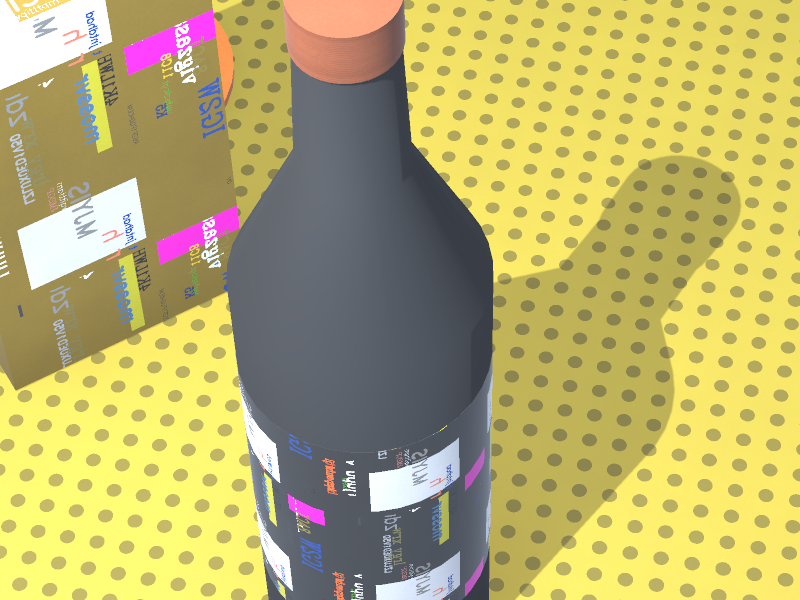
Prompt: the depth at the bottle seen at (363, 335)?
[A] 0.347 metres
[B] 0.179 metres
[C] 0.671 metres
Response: C

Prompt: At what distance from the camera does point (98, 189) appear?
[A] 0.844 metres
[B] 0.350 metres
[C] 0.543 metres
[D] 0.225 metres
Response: A

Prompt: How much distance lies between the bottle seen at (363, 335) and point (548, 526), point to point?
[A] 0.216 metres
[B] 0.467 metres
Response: A

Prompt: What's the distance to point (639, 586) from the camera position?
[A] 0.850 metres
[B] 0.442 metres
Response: A

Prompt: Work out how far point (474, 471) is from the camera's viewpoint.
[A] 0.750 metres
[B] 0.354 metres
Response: A

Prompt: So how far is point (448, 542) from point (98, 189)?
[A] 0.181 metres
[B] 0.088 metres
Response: A

